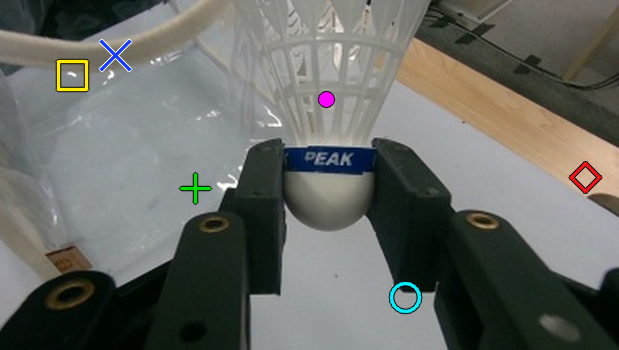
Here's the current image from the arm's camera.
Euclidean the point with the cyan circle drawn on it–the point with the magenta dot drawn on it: 207 millimetres
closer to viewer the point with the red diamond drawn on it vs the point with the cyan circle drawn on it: the point with the cyan circle drawn on it
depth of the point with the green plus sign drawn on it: 310 millimetres
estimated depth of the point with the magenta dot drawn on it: 103 millimetres
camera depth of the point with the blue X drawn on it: 109 millimetres
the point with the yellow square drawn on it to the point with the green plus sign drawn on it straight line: 221 millimetres
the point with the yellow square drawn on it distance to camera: 388 millimetres
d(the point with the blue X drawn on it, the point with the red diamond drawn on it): 408 millimetres
